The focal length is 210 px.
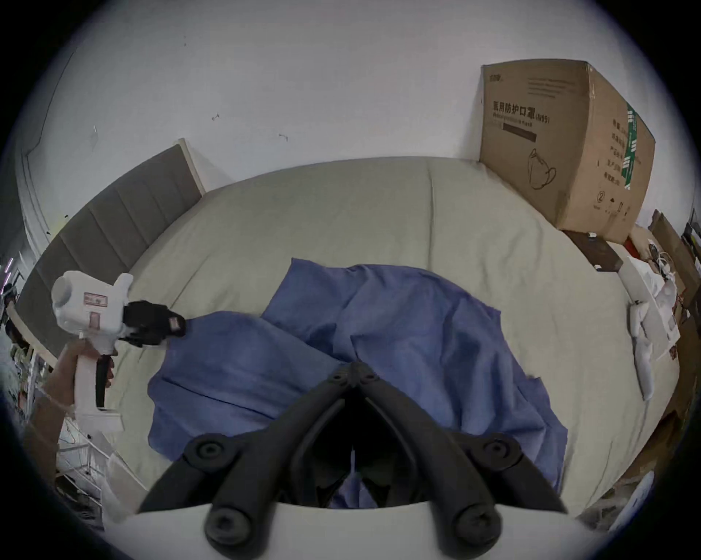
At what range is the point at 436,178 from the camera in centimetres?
57.4

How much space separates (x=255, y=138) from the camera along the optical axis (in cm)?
76.8

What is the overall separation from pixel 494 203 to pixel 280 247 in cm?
54.6

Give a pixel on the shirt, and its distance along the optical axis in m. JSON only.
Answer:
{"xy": [418, 339], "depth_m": 0.225}

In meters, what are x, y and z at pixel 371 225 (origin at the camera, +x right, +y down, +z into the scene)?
(0.044, -0.113, 0.412)

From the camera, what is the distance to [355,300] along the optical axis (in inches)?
10.73

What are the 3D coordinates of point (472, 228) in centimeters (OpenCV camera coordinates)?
(25.3, -10.7, 37.2)

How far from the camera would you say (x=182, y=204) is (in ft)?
2.574

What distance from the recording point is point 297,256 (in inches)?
14.70

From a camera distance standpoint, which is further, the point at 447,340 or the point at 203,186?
the point at 203,186

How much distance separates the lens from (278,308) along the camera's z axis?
11.24 inches

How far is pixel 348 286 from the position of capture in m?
0.297

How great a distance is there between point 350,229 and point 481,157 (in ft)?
2.709

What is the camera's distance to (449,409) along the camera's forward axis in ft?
0.552

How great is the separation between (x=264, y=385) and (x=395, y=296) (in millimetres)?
197

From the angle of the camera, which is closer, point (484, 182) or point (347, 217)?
point (347, 217)

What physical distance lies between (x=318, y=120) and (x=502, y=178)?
789 mm

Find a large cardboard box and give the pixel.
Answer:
[561,151]

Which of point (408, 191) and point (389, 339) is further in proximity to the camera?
point (408, 191)
